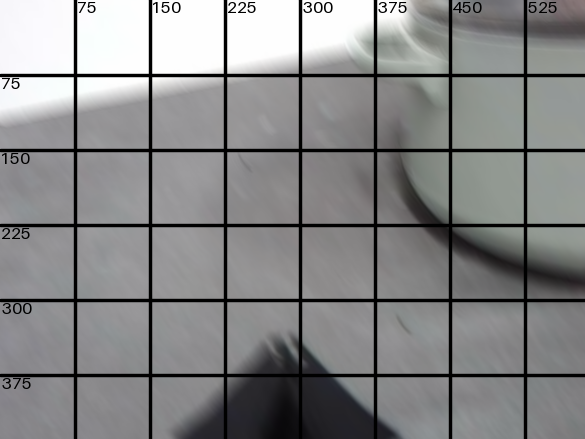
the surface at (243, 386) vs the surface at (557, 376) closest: surface at (243, 386)
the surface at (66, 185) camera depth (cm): 54.8
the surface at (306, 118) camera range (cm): 59.8
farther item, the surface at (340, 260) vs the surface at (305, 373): surface at (340, 260)
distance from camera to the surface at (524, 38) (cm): 26.5
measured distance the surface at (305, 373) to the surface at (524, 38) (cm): 21.6
